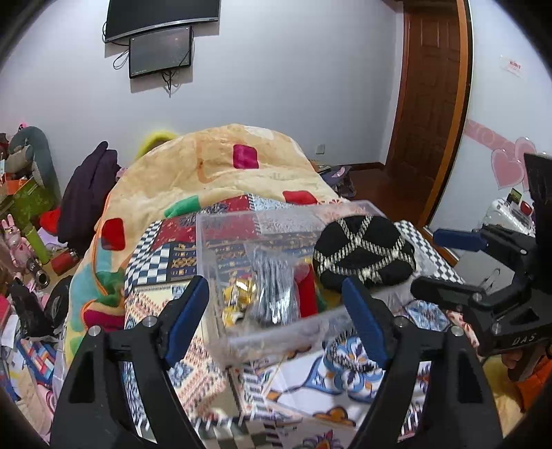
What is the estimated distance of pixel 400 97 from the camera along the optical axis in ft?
5.225

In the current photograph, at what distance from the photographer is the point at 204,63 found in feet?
3.290

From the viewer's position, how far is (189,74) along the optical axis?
3.313 ft

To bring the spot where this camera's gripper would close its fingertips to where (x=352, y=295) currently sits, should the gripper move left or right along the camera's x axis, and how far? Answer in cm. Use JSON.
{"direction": "right", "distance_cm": 3.9}

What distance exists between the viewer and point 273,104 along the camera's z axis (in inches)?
53.74

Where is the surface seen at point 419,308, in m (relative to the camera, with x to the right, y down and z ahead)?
(0.201, 0.121, 0.231)

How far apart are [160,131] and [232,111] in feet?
1.680

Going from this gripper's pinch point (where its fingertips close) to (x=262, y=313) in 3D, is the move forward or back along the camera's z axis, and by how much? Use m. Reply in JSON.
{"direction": "forward", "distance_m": 0.033}

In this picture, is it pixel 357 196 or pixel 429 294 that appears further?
pixel 357 196

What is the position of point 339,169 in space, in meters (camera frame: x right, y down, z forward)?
(0.454, -0.388, 1.447)

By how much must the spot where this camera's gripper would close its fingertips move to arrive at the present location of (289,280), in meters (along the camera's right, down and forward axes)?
(0.012, 0.016, 0.053)

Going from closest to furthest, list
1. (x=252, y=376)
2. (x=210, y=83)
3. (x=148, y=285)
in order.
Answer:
(x=252, y=376), (x=148, y=285), (x=210, y=83)

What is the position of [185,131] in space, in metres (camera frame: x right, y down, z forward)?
(-0.607, -0.616, 1.237)

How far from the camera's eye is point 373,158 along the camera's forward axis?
2.078m

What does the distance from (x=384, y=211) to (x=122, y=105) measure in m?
2.005

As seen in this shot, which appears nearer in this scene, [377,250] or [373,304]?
[373,304]

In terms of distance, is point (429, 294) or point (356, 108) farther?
point (356, 108)

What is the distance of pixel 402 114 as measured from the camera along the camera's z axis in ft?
5.402

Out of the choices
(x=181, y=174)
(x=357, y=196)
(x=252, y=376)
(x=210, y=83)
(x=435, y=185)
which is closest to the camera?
(x=252, y=376)

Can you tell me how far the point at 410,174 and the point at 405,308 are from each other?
79.61 inches

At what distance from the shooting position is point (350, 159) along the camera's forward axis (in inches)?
77.30

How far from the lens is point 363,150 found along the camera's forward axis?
1962 mm

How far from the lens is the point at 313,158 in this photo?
178.7cm

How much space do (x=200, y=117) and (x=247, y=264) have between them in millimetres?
1297

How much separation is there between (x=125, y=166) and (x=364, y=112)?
2061mm

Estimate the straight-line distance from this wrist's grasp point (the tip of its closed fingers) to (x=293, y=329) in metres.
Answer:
0.046

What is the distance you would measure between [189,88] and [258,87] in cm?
47.1
